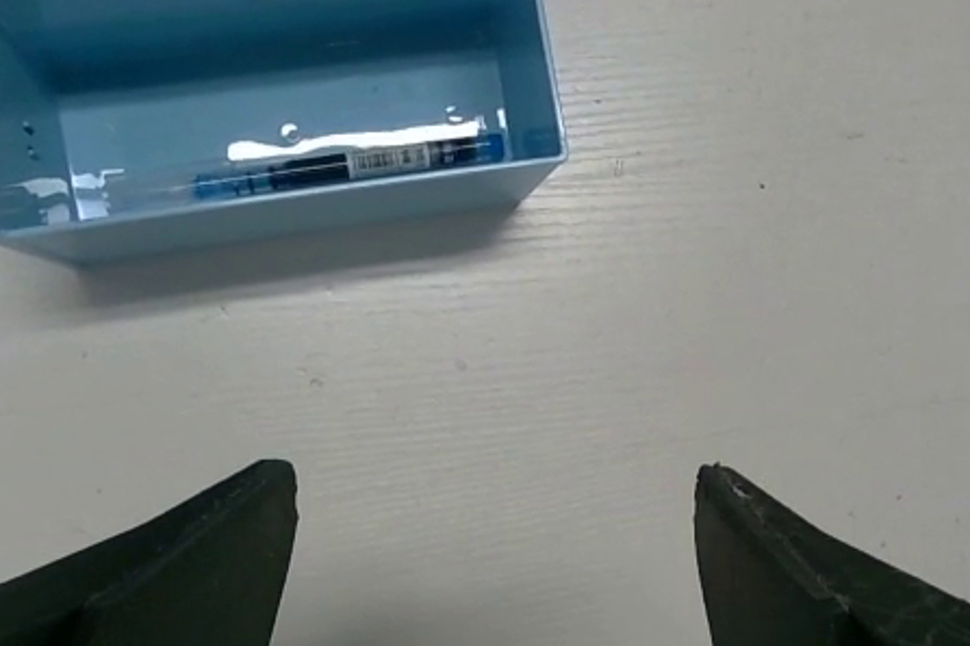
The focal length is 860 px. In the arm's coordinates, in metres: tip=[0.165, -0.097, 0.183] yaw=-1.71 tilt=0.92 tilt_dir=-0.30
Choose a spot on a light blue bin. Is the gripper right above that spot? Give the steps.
Light blue bin: pixel (120, 79)
Spot straight below the gripper: (411, 437)
Gap right in the picture ≈ -0.104 m
Gap up in the picture ≈ 0.127 m
Picture right, in the arm's axes = (cos(yaw), sin(yaw)) = (cos(-1.71), sin(-1.71)) = (-0.139, -0.990)
Picture up, in the arm's axes = (-sin(yaw), cos(yaw)) = (0.990, -0.139)
Move = gap right × picture right + gap up × picture up = -0.104 × (-0.139, -0.990) + 0.127 × (0.990, -0.139) = (0.140, 0.085) m
New position = tip + move = (0.165, -0.097) + (0.140, 0.085) = (0.305, -0.012) m
Distance to move = √(0.140² + 0.085²) = 0.164 m
Lined up (within 0.02 m)? 0.164 ≥ 0.02, so no
